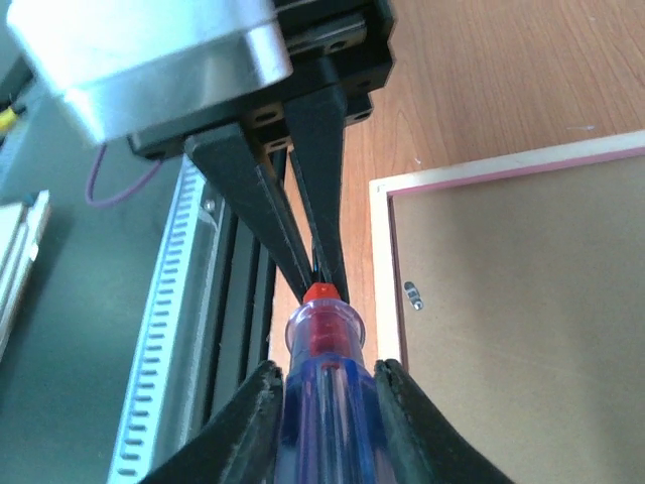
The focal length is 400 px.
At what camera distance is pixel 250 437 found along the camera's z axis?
0.199ft

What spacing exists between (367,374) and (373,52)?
0.11 m

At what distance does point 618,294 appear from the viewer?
0.26 m

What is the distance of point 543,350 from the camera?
0.856ft

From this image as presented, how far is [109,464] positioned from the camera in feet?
1.08

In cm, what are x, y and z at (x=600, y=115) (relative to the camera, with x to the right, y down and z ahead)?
(23.0, -10.3, 32.3)

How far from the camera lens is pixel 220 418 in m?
0.06

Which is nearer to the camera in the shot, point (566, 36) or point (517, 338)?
point (517, 338)

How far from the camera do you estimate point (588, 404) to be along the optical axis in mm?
240

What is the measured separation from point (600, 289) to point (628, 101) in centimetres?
17.0

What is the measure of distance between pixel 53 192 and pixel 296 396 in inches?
22.62

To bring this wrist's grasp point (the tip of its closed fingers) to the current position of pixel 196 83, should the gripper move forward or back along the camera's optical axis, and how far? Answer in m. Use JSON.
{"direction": "back", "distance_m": 0.026}

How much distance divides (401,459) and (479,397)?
230 mm

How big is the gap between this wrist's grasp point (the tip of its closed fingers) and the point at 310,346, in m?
0.01

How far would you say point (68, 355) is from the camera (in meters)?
0.39

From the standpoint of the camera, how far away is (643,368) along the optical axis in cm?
23.9

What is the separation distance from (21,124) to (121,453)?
1.922 ft

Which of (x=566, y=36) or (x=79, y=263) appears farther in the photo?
(x=79, y=263)

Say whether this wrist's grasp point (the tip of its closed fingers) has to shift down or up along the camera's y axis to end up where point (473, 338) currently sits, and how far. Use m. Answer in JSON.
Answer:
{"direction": "down", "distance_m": 0.037}

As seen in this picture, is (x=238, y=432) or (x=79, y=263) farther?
(x=79, y=263)

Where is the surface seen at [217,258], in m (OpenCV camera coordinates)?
(-0.103, 0.018, 0.388)

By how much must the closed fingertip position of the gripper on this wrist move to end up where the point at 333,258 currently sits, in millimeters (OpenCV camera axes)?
(2, -26, 49)

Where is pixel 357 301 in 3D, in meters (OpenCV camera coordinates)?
(0.028, 0.050, 0.320)

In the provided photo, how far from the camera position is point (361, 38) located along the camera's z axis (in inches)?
5.27

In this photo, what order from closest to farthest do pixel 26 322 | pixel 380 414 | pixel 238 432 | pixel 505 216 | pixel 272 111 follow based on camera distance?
pixel 238 432, pixel 380 414, pixel 272 111, pixel 505 216, pixel 26 322

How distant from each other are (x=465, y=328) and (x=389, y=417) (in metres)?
0.23

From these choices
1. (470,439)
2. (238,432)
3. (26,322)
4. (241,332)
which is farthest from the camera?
(26,322)
